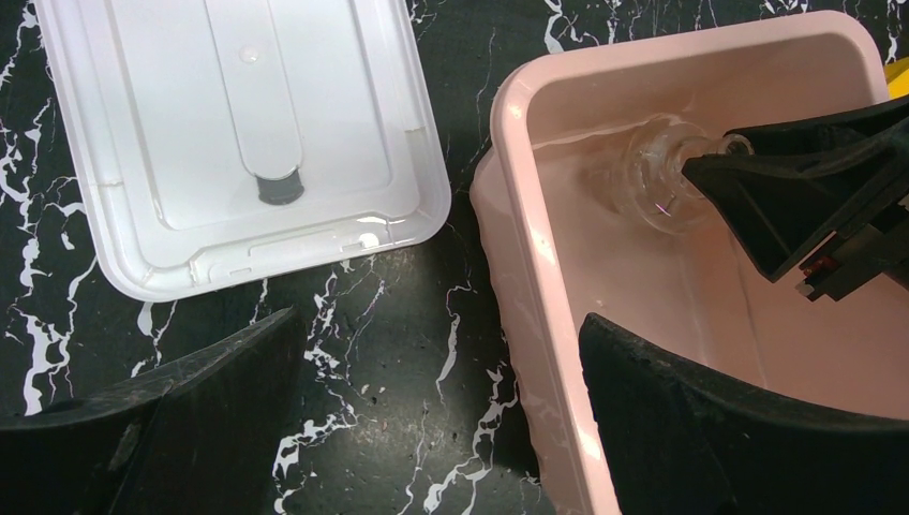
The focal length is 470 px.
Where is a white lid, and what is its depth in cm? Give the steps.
Pixel: (238, 101)
Opposite edges: (74, 157), (422, 76)
Size in pixels = sqrt((422 - 74)^2 + (157 - 76)^2) = 357 px
Real size: about 22.2 cm
Distance = focal length * real size / size in pixels = 470 * 22.2 / 357 = 29.2 cm
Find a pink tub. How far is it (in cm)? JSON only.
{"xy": [784, 69], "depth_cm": 25.1}
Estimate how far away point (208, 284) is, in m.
0.290
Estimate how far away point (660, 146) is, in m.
0.282
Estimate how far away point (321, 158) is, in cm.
31.1
